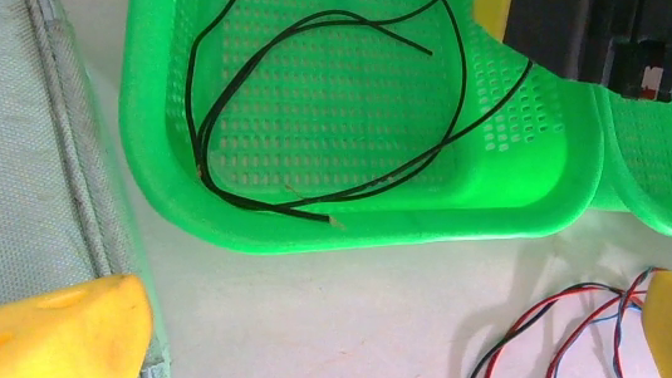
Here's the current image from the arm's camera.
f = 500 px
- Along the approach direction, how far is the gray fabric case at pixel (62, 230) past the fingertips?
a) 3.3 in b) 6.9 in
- a) 3.3 in
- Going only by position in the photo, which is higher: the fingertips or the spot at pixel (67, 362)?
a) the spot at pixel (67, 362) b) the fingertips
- b) the fingertips
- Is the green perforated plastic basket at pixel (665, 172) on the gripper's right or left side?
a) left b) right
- b) right
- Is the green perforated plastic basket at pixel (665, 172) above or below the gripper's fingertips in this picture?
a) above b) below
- a) above
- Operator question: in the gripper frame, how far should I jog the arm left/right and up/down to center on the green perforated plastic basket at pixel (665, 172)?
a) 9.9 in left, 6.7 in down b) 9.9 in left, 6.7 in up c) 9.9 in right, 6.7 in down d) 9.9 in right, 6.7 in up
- c) 9.9 in right, 6.7 in down
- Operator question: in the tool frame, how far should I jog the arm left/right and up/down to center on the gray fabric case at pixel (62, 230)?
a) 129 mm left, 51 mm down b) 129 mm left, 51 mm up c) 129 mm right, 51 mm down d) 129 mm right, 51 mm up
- a) 129 mm left, 51 mm down
